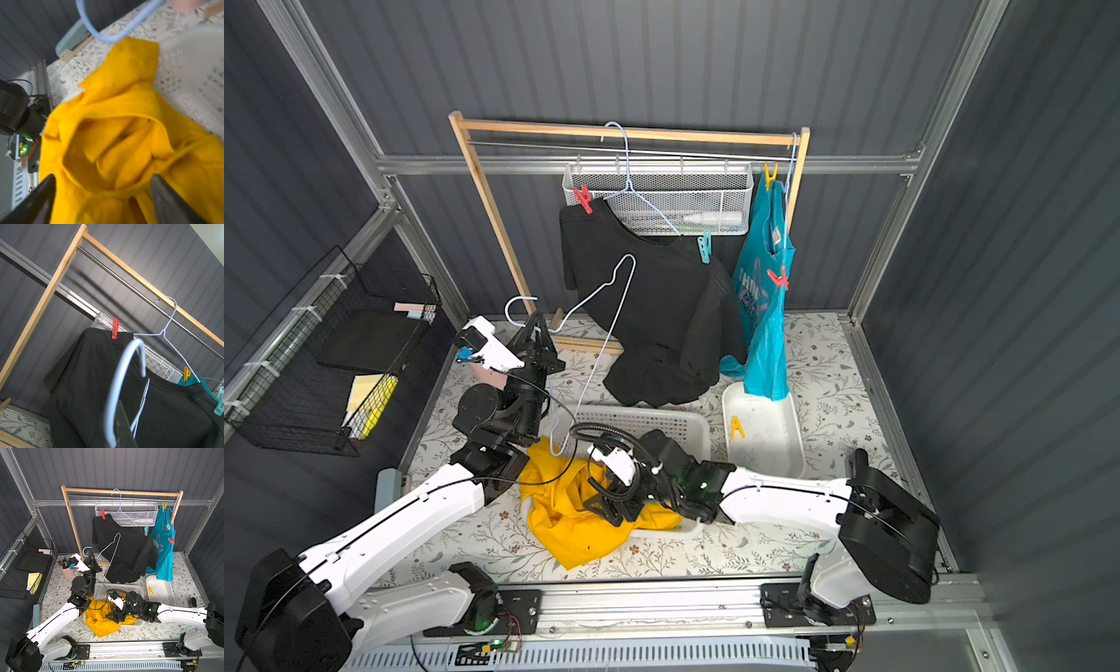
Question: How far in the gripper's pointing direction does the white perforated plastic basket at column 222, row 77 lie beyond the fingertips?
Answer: Approximately 119 millimetres

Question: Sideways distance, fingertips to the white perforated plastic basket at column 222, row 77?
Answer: 167 millimetres to the right

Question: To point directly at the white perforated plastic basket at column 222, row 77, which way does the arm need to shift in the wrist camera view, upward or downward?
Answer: Up

